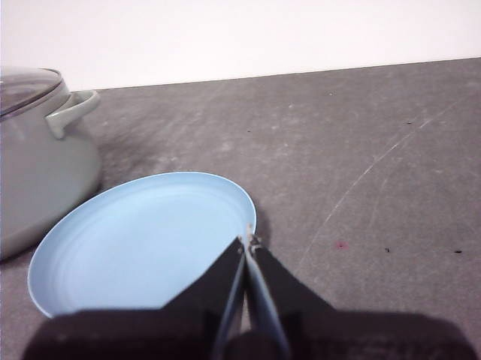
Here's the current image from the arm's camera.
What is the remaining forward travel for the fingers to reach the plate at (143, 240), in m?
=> 0.167
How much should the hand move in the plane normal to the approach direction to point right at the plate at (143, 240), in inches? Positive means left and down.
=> (3.9, 4.0)
